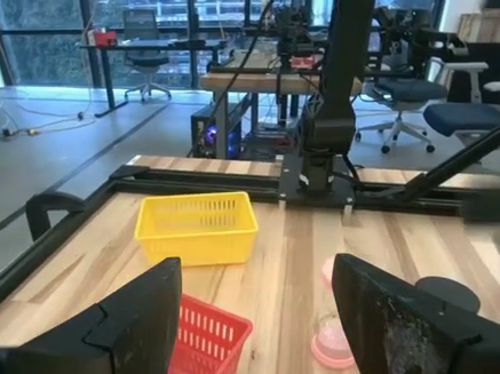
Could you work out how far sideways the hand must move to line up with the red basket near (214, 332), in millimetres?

left: 23

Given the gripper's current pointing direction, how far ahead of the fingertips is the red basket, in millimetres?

184

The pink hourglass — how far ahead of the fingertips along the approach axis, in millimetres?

179

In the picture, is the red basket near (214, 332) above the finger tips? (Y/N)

N

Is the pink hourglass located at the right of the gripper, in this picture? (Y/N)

Y

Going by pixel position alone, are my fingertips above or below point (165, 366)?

above

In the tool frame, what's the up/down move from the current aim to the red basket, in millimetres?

down: 168

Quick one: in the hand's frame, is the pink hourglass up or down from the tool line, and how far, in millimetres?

down: 186

